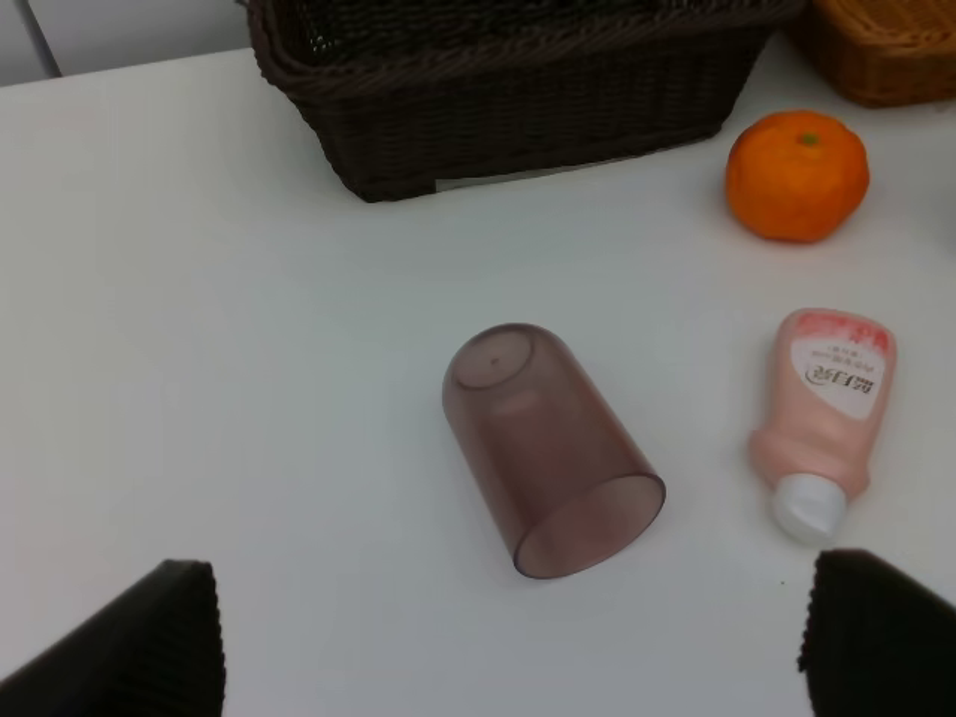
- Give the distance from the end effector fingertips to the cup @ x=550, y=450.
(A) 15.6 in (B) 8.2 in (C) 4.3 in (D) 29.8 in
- (B) 8.2 in
